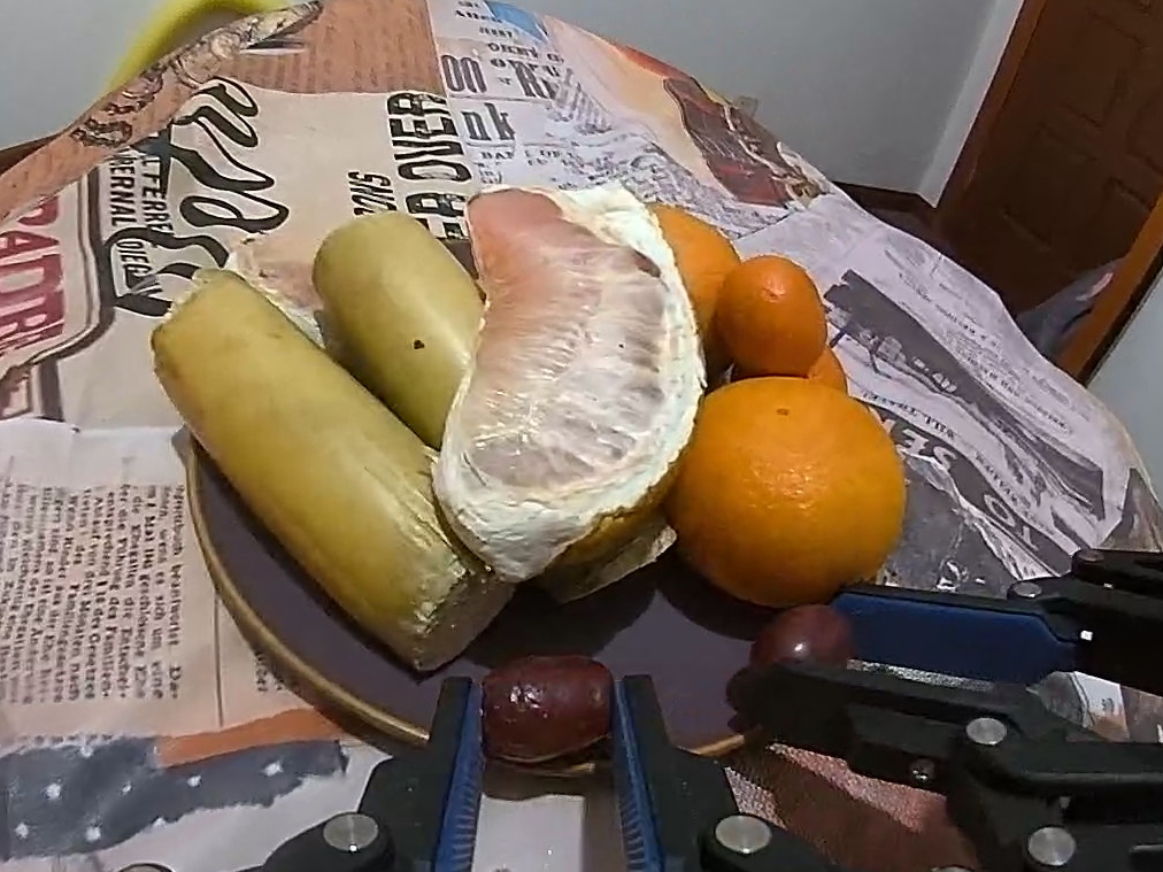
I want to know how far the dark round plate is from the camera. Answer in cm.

approx. 17.1 cm

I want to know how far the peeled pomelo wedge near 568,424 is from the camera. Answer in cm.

approx. 13.5 cm

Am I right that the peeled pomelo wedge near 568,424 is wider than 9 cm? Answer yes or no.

no

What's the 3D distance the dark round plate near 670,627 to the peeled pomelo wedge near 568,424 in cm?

approx. 6.3 cm

